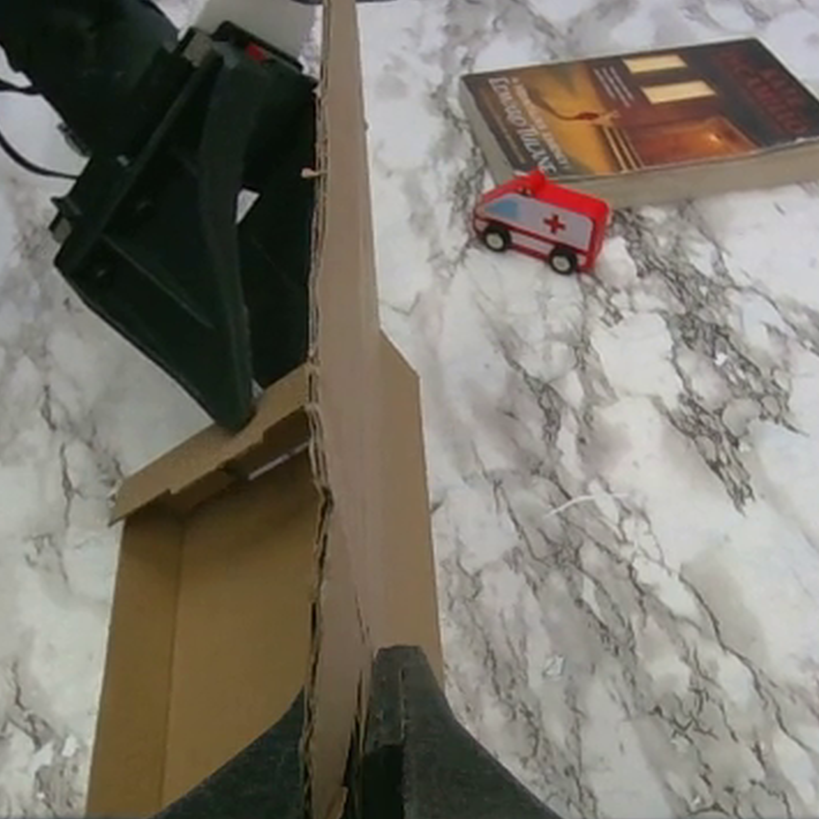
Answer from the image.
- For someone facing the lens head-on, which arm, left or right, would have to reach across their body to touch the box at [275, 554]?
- left
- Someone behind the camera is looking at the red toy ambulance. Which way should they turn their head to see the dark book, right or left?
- right
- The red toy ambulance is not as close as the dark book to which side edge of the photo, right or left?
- right
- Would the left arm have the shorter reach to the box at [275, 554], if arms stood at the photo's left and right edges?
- yes
